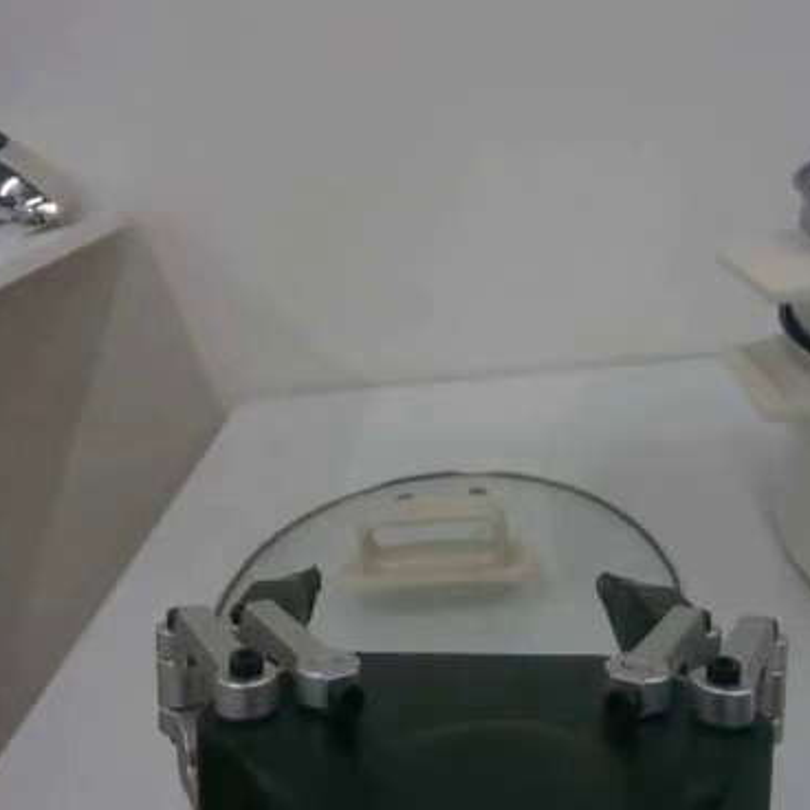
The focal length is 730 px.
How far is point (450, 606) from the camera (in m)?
0.443
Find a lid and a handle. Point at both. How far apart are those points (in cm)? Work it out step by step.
Lid: pixel (461, 557), depth ~ 41.8 cm
Handle: pixel (797, 271), depth ~ 32.1 cm
Difference in the image plane ~ 20.8 cm
Depth difference = 41.8 - 32.1 = 9.7 cm
Straight-line distance = sqrt(difference in the image plane**2 + depth difference**2) = sqrt(20.8**2 + 9.7**2) = 23.0 cm
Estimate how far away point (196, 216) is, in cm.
68.6
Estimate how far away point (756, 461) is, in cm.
53.5
